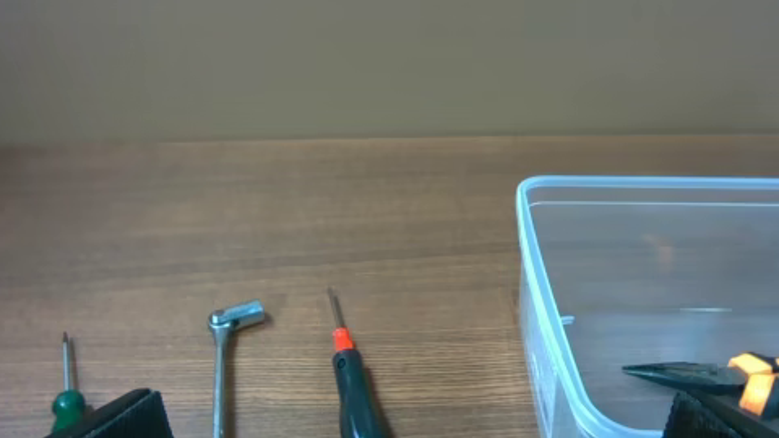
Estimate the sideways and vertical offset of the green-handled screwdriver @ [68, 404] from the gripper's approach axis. Left: 19.1cm / down: 13.8cm
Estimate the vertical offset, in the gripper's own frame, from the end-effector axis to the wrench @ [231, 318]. Down: 13.4cm
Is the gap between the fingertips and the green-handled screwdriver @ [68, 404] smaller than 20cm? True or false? False
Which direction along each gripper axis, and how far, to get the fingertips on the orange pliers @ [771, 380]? Right: 19.1cm / down: 12.8cm / forward: 15.0cm
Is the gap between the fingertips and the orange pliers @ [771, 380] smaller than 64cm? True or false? True
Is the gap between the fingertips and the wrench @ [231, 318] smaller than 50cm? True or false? True
